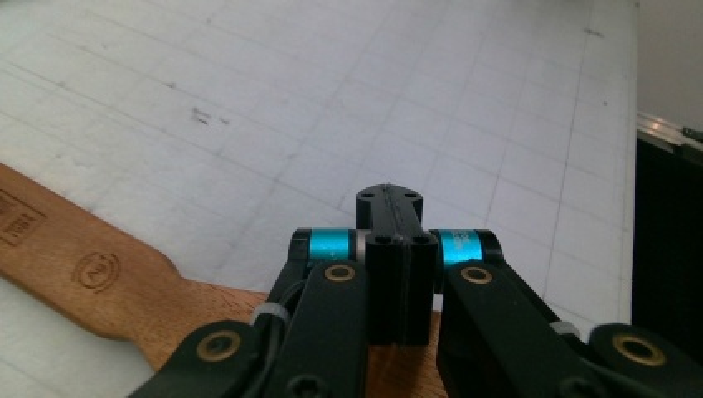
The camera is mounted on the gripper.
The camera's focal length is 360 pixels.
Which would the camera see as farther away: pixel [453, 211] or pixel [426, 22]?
Between pixel [426, 22] and pixel [453, 211], the one that lies farther from the camera is pixel [426, 22].
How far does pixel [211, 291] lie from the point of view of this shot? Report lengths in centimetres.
Measured from the camera, pixel [211, 291] is 9 centimeters away.
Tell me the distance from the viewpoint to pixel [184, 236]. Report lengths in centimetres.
The camera is separated from pixel [184, 236] by 11 centimeters.
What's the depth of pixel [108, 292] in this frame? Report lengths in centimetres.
From the viewpoint of this photo, pixel [108, 292] is 10 centimeters away.
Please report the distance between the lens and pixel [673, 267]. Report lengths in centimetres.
The camera is separated from pixel [673, 267] by 19 centimeters.
